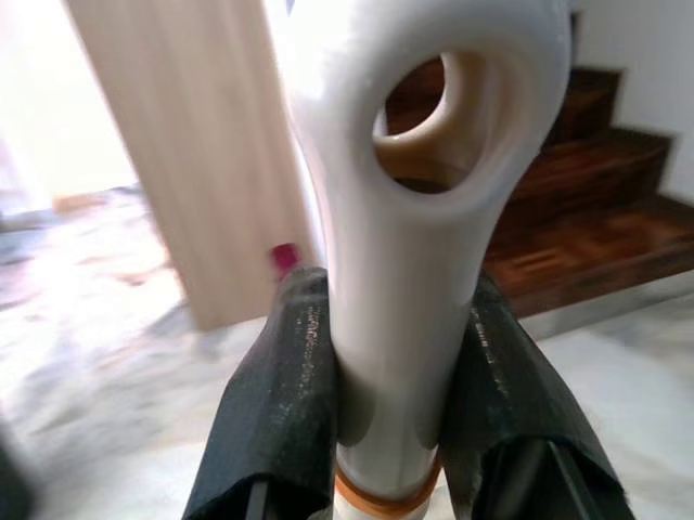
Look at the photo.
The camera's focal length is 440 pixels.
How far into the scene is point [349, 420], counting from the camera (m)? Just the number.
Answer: 0.071
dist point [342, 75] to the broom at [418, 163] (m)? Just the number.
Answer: 0.017
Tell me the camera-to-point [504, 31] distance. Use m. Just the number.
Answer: 0.061
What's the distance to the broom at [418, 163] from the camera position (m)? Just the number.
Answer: 0.068
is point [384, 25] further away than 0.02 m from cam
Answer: yes
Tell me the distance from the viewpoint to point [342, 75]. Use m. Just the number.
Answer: 0.066
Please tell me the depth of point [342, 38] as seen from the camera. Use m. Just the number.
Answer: 0.063
